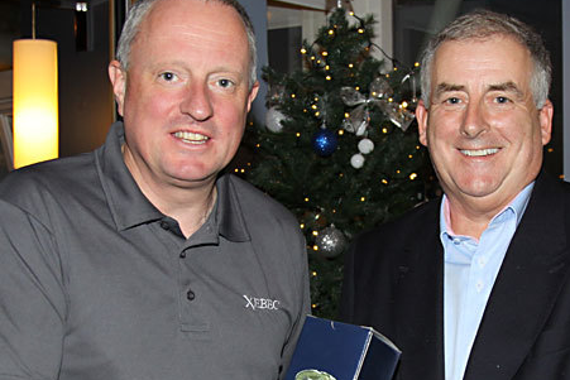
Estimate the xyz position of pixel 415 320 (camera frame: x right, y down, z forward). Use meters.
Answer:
(0.27, 0.27, 1.91)

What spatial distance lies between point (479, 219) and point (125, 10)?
3.02 metres

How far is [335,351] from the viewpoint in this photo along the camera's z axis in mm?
1661

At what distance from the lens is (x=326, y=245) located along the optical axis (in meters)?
3.78

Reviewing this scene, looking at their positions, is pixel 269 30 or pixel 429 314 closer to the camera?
pixel 429 314

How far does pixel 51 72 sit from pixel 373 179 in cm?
189

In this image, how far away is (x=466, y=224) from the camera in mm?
1985

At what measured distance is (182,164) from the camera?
1.84 m

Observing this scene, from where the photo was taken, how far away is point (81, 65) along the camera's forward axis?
17.1ft

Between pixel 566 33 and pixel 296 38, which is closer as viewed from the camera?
pixel 566 33

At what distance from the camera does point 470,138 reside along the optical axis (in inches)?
74.4

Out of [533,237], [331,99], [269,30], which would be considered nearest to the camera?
[533,237]

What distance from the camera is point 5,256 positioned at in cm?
170

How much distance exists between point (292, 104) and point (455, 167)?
209 cm

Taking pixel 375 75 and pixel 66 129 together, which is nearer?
pixel 375 75

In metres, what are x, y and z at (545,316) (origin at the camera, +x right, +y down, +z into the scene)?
(0.50, 0.24, 1.74)

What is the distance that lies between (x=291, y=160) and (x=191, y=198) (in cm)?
200

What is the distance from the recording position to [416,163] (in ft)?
13.1

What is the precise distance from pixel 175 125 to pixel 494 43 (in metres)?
0.67

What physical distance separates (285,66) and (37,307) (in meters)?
3.77

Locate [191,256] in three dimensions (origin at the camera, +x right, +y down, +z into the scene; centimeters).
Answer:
(-19, 14, 188)

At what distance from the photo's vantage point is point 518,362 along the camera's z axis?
172 centimetres

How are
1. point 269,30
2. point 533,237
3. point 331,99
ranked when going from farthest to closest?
1. point 269,30
2. point 331,99
3. point 533,237
